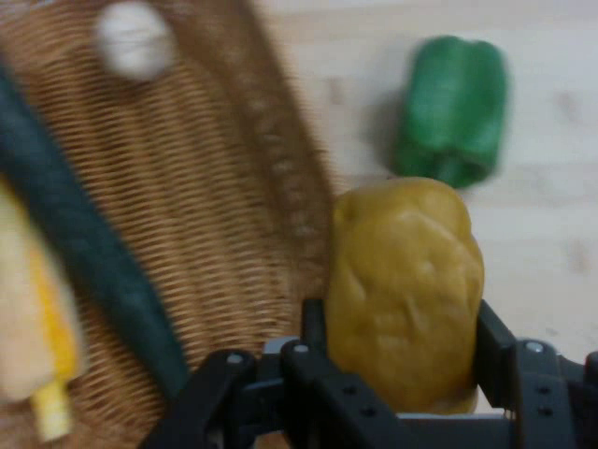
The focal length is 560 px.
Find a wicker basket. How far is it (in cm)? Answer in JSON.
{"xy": [200, 161], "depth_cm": 36.3}
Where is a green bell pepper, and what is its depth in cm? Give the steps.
Position in the image: (455, 98)
Edge pixels: (405, 103), (504, 121)
Span in pixels = √((504 − 405)² + (121 − 103)²) = 101 px
Actual span ≈ 5.5 cm
Distance = focal length × actual span / span in pixels = 560 × 5.5 / 101 = 30.5 cm
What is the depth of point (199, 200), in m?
0.360
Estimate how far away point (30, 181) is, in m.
0.320
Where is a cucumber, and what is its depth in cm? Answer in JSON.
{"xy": [34, 164], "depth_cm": 32.0}
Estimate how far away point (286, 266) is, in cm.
36.0
